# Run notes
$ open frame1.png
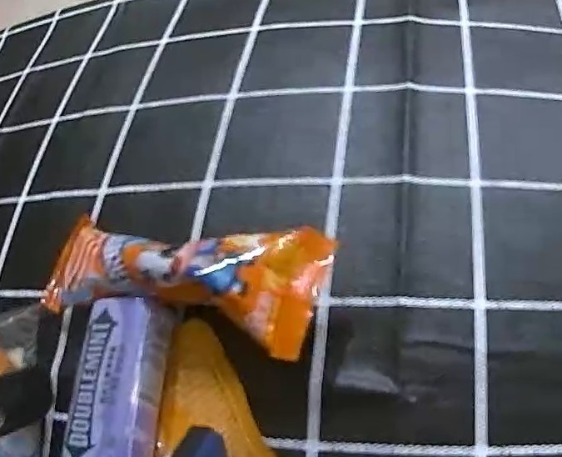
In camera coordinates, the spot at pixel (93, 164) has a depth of twenty-two centimetres.
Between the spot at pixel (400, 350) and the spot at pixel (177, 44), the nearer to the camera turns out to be the spot at pixel (400, 350).
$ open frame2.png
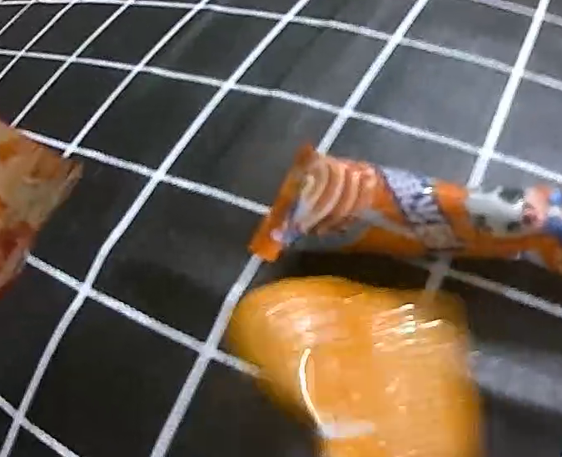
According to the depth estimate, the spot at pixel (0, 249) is eleven centimetres from the camera.
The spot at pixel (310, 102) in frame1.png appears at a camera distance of twenty-one centimetres.
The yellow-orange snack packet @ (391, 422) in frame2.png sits ten centimetres from the camera.
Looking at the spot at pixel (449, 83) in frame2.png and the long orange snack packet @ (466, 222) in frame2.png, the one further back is the spot at pixel (449, 83) in frame2.png.
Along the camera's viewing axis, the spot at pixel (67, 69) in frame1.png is twenty-seven centimetres out.
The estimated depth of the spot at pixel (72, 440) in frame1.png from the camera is fourteen centimetres.
